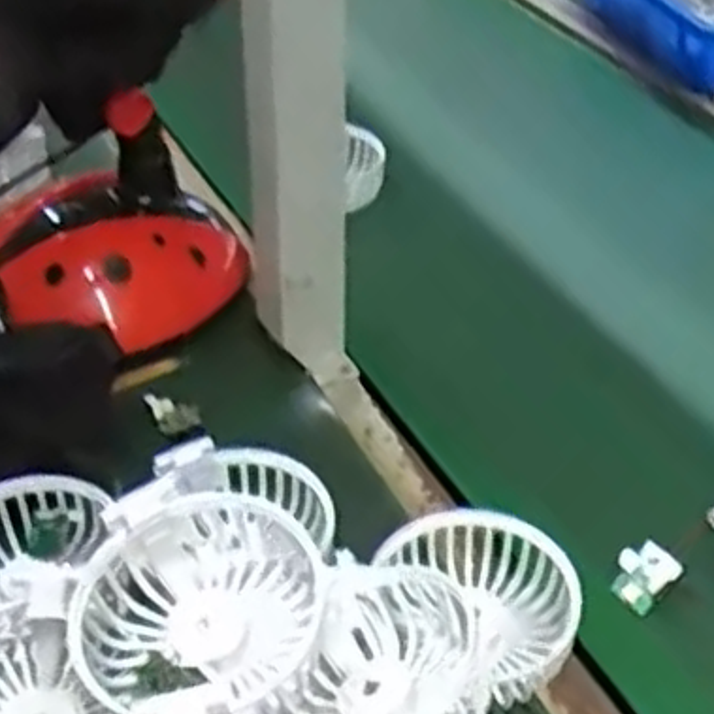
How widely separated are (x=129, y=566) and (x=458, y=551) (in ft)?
0.530

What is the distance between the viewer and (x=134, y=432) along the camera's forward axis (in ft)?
2.124

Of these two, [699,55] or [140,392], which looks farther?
[699,55]

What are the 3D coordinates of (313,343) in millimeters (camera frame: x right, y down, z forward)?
(-24, -8, 641)

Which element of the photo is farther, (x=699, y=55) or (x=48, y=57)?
(x=699, y=55)

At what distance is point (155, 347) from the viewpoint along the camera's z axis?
66.0cm

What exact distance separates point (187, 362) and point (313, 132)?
0.533ft

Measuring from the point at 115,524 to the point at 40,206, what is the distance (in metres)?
0.319

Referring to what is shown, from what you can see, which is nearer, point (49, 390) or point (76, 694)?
point (76, 694)

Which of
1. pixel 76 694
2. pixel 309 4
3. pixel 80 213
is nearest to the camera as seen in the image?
pixel 76 694

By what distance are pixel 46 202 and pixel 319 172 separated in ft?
0.642

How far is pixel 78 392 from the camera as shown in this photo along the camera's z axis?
58.4cm

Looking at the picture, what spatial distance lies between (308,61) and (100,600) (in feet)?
0.868

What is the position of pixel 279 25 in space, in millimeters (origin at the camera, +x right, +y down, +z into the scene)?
(-35, -152, 521)

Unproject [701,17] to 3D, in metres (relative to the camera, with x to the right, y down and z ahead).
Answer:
(0.282, -0.277, 0.918)

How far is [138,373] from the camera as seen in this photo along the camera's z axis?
0.644 metres

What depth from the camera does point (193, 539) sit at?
0.438m

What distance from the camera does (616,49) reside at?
99.7 cm

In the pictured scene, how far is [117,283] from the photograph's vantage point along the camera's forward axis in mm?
645

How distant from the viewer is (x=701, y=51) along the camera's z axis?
91.3cm

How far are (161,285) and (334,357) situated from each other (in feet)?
0.355

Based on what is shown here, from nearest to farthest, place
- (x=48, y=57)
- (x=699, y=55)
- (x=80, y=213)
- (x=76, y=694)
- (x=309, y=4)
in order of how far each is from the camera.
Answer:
1. (x=76, y=694)
2. (x=309, y=4)
3. (x=48, y=57)
4. (x=80, y=213)
5. (x=699, y=55)

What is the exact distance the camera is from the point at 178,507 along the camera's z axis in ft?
1.415
